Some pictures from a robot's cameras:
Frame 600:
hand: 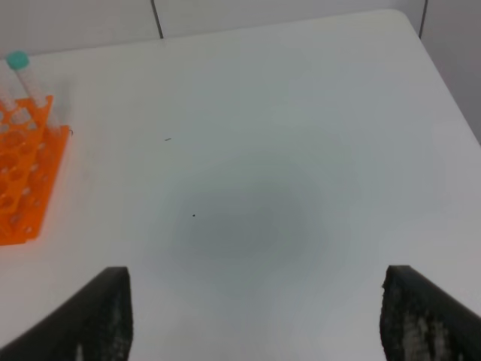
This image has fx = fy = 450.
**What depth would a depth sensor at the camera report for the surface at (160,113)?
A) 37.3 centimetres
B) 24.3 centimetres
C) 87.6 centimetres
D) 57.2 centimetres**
D

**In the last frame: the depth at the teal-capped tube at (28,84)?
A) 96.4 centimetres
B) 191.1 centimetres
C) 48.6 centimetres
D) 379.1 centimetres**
C

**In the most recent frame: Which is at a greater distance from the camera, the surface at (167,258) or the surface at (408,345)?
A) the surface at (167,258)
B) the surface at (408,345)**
A

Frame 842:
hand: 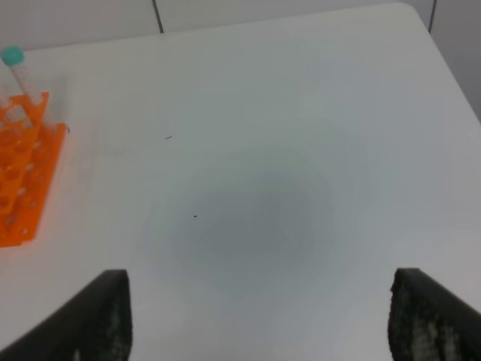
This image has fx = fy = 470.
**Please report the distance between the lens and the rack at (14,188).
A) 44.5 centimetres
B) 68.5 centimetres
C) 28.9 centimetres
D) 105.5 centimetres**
A

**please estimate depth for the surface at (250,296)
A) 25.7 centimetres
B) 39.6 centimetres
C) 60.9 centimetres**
B

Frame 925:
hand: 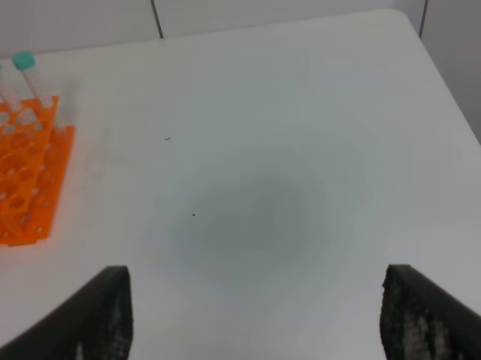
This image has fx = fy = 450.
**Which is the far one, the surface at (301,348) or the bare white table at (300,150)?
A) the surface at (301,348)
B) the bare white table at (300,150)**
B

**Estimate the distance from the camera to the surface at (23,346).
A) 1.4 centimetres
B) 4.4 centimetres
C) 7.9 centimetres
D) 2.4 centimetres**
C

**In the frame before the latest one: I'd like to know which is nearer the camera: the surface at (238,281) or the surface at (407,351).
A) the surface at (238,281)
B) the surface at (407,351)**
B

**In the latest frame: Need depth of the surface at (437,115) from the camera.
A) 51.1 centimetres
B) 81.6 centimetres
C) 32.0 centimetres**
A

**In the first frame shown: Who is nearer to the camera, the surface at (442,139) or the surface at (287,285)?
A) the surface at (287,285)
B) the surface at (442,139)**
A

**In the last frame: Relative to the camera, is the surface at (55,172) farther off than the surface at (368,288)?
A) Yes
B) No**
A

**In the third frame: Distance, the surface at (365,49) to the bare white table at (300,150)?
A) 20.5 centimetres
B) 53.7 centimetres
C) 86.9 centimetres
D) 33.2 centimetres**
A

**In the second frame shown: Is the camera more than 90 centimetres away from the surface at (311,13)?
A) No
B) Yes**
A

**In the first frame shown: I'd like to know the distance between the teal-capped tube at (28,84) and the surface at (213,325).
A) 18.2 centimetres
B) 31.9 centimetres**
B

